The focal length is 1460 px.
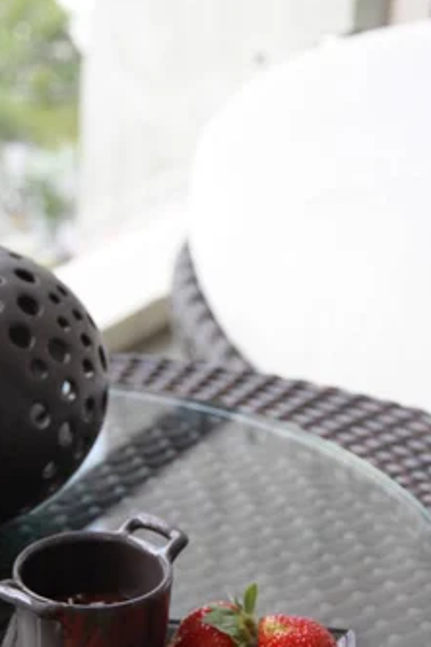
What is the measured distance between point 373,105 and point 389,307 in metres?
0.31

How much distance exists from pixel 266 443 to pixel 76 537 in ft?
1.21

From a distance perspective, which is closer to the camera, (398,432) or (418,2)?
(398,432)

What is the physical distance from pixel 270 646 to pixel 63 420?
0.22m

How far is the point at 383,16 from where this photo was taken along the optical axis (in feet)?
10.1

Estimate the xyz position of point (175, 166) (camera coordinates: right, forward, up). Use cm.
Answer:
(-8, 307, 33)

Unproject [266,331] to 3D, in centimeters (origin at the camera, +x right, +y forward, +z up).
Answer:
(5, 153, -1)

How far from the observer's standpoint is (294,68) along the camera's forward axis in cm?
178

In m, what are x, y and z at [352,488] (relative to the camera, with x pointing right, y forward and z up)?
(0.10, 1.09, -0.12)

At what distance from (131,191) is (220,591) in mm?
2284

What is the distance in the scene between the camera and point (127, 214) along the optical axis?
303 cm

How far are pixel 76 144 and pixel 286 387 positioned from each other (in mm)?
2543

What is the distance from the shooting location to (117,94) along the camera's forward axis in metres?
3.21

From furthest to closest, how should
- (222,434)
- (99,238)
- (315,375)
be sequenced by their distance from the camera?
(99,238) → (315,375) → (222,434)

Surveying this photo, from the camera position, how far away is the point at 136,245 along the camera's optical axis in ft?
8.67

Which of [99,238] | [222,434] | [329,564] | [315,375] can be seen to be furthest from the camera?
[99,238]

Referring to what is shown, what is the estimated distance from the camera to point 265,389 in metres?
1.25

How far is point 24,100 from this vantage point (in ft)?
13.4

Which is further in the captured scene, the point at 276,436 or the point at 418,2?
the point at 418,2

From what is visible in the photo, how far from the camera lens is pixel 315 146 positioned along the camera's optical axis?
163cm

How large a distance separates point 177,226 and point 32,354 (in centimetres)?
183

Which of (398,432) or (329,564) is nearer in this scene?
(329,564)

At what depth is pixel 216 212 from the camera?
5.30 ft
